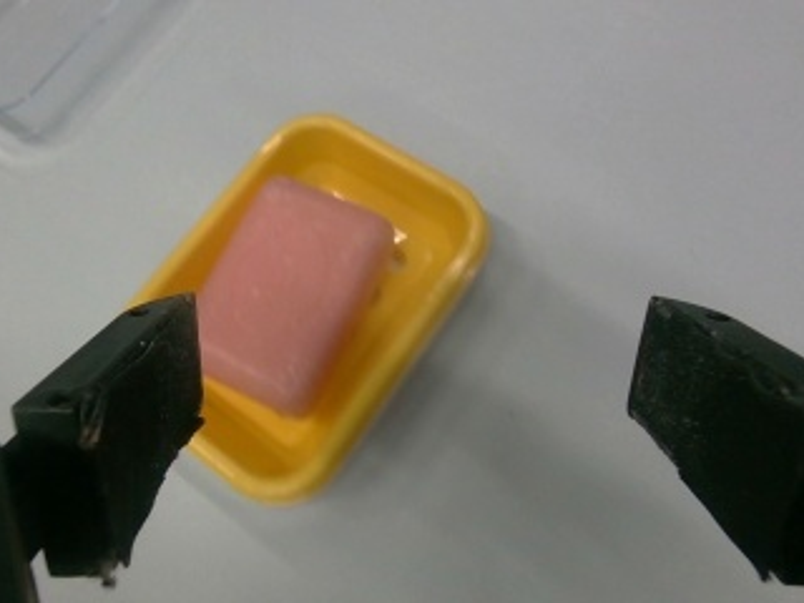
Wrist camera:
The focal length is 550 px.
To fit around the pink soap bar, the fingers should spread 5.3 cm.
Physically, the pink soap bar is about 7.4 cm in length.
